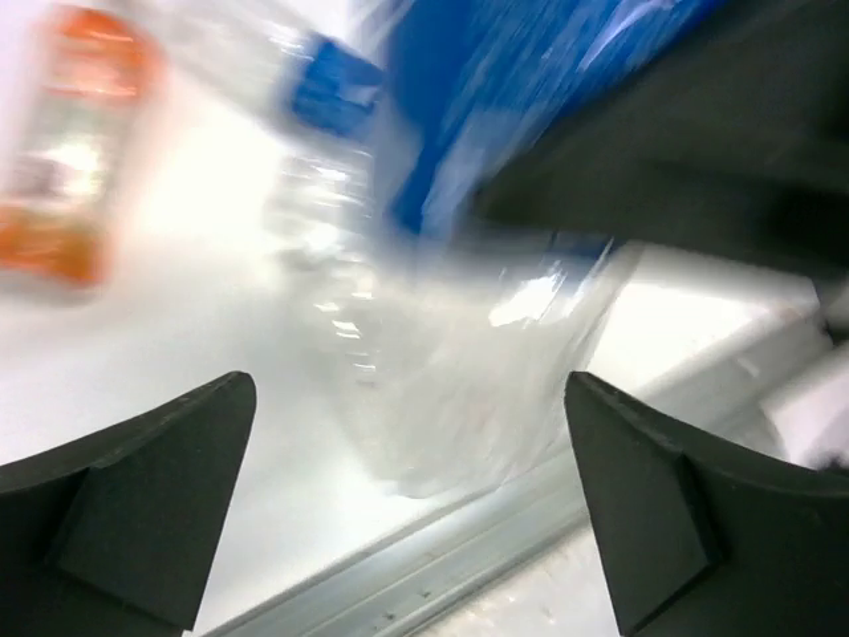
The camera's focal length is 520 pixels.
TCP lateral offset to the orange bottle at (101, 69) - left: 212 mm
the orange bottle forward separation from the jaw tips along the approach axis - 266 mm
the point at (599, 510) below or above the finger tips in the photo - below
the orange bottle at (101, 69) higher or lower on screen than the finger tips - higher
